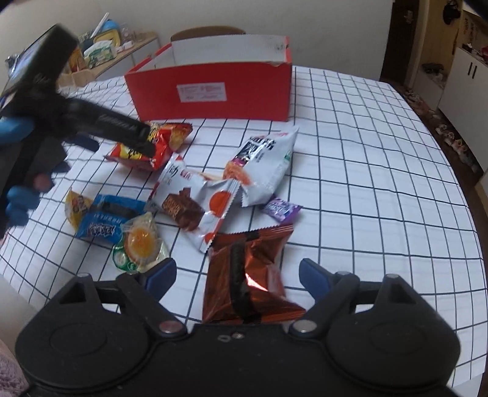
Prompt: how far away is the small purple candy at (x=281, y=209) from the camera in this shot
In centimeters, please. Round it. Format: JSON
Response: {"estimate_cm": 24}

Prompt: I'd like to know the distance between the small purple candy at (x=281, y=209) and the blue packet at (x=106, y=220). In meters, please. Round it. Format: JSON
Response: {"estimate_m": 0.19}

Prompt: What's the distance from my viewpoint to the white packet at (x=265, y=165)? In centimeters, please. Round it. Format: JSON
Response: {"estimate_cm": 26}

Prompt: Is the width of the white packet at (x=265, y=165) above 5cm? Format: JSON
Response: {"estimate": true}

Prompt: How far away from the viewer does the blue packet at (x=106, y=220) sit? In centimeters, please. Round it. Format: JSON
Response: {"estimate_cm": 23}

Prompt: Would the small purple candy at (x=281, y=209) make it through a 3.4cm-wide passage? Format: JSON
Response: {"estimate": true}

